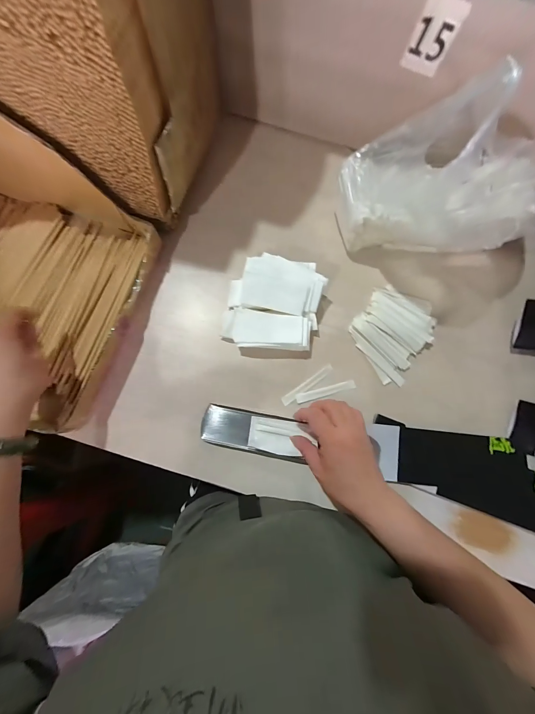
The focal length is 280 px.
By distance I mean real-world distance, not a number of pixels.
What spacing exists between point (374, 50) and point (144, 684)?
0.71m

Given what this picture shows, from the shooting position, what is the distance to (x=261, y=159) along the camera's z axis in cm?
50.6

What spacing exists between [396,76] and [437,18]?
0.08 m

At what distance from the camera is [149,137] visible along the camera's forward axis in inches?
12.76

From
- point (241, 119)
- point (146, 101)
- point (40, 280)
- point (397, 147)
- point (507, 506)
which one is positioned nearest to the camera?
point (146, 101)

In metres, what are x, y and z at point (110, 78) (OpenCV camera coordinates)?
(-0.153, -0.271, 0.268)

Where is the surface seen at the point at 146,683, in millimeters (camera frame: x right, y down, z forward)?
(-69, 187, 158)

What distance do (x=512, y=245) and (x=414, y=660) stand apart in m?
0.58

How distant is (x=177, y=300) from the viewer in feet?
1.44

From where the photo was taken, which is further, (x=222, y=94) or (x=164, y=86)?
(x=222, y=94)

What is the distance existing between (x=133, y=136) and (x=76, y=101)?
0.06 m

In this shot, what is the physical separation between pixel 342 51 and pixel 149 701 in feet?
2.34

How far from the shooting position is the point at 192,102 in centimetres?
38.2

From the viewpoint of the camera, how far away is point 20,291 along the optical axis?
1.317 feet

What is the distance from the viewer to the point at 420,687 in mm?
162

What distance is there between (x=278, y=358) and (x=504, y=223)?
32.7cm

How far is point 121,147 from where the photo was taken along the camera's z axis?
0.33 m

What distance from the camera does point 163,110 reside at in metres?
0.33

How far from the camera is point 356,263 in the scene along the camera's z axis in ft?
1.51

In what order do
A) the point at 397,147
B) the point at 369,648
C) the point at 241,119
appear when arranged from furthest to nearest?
the point at 241,119 > the point at 397,147 > the point at 369,648

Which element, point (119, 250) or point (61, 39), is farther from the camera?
point (119, 250)

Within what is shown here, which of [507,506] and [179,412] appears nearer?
[179,412]

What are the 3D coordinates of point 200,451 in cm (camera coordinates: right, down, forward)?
(-9.7, 13.6, 39.7)
